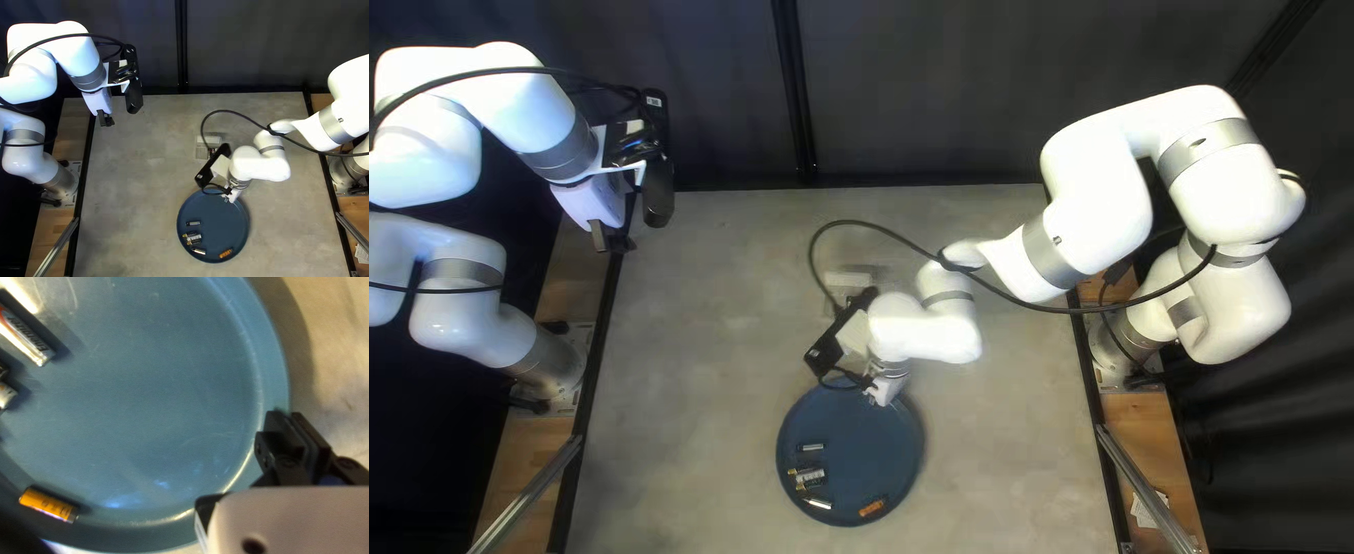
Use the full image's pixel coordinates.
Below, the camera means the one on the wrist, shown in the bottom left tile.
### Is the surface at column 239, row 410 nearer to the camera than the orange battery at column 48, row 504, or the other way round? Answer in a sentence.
Comparing how far the orange battery at column 48, row 504 and the surface at column 239, row 410 are from the camera, the nearer is the surface at column 239, row 410.

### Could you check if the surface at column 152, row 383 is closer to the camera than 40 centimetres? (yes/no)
yes

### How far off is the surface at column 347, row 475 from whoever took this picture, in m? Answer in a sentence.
The surface at column 347, row 475 appears at a camera distance of 0.110 metres.

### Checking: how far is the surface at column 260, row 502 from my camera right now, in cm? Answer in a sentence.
The depth of the surface at column 260, row 502 is 7.6 centimetres.

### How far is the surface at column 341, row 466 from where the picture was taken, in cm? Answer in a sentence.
The depth of the surface at column 341, row 466 is 11.6 centimetres.

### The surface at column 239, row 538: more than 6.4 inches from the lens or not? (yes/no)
no

